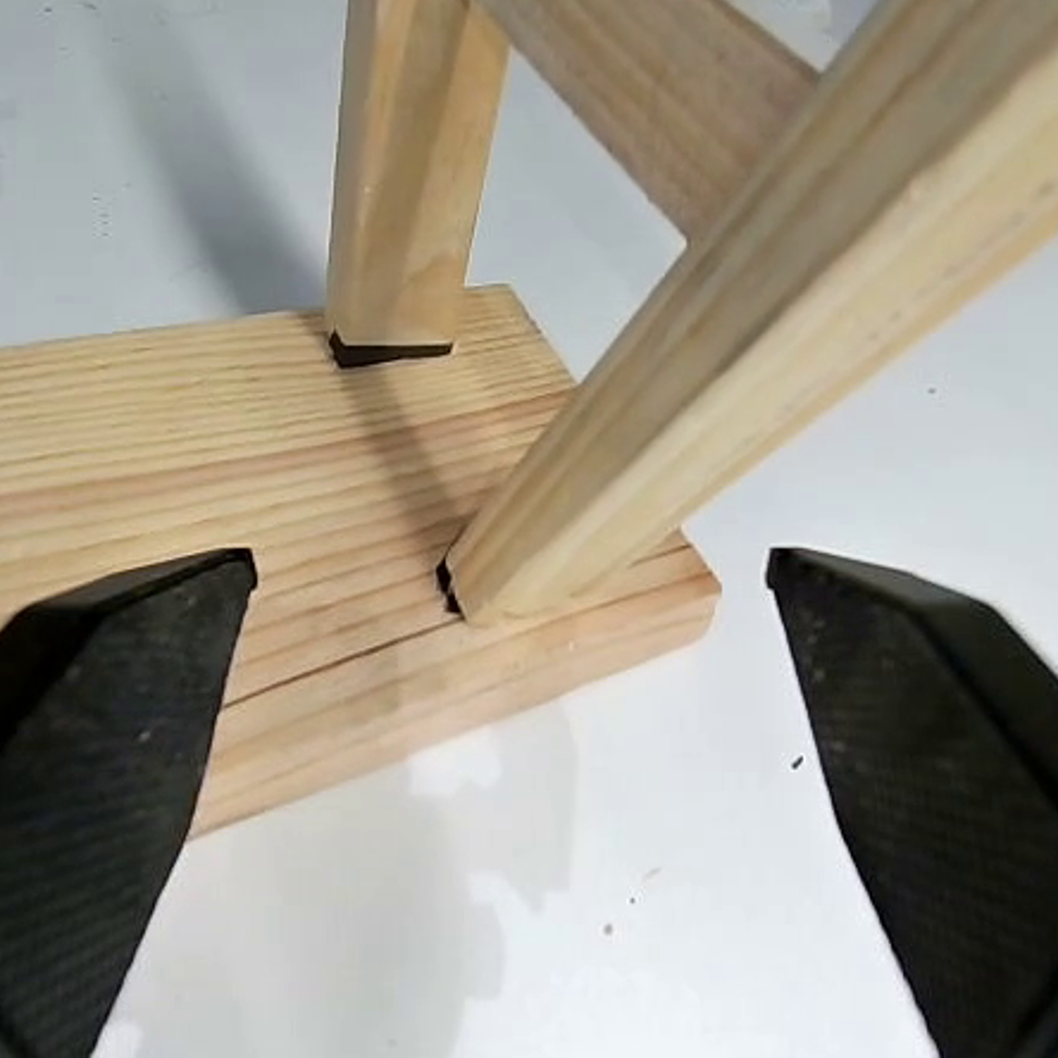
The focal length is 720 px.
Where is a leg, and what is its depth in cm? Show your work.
Position in the image: (425, 58)
Opposite edges: (338, 135), (490, 146)
Span in the image = √((490 − 338)² + (146 − 135)²) = 152 px
Real span ≈ 3.7 cm
Depth = focal length × real span ÷ span in the image = 720 × 3.7 ÷ 152 = 17.5 cm
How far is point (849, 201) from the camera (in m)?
0.08
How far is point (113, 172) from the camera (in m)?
0.27
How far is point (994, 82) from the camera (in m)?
0.06
